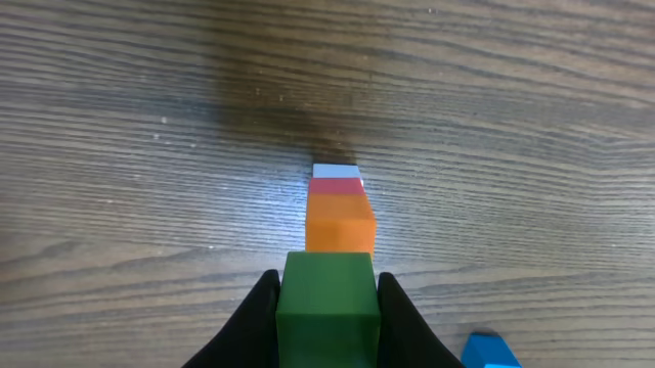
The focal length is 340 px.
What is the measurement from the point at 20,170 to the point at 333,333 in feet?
0.70

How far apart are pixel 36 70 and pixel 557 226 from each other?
1.030 ft

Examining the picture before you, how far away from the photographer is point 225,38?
0.559 ft

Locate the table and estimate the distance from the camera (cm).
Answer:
(122, 153), 18.9 cm

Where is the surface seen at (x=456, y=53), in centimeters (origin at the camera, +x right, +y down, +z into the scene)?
(6.8, -7.1, 17.6)

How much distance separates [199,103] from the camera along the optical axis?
18.1cm

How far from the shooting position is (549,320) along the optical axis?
23.8 cm

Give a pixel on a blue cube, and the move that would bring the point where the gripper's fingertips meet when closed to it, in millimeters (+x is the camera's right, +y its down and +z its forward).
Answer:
[489,352], offset (111, 84, 130)

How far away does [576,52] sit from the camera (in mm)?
178

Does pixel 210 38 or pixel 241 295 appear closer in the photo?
pixel 210 38

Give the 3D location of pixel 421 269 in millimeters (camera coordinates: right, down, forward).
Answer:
(61, 54, 220)

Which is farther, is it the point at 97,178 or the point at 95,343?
the point at 95,343

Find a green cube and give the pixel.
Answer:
[328, 296]

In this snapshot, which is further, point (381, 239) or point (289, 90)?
point (381, 239)

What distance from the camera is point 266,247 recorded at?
211mm

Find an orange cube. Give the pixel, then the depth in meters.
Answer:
[340,225], 0.127 meters

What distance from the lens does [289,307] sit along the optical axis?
0.09 m

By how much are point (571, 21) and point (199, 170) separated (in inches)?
8.53

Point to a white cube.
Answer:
(336, 171)

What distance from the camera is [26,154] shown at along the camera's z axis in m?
0.19

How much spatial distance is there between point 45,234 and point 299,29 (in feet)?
0.65

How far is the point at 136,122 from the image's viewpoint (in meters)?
0.18
